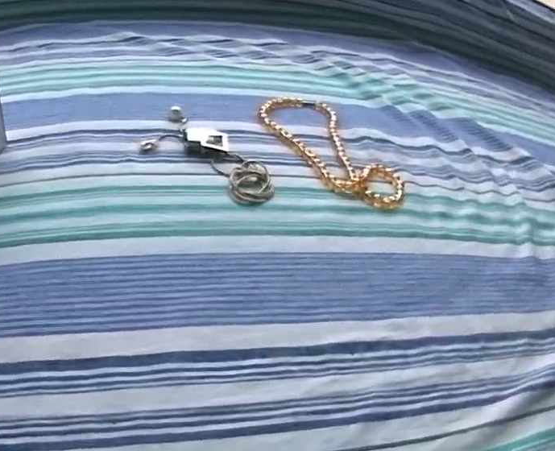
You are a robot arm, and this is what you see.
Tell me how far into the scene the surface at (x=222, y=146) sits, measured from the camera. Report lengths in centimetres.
36.0 centimetres
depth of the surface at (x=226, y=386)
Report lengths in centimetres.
22.2 centimetres
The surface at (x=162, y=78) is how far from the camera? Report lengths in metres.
0.448 metres
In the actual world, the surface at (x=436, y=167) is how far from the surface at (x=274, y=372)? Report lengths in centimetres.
27.5 centimetres
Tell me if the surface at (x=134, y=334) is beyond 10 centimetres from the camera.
yep
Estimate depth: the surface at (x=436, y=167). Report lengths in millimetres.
432 millimetres
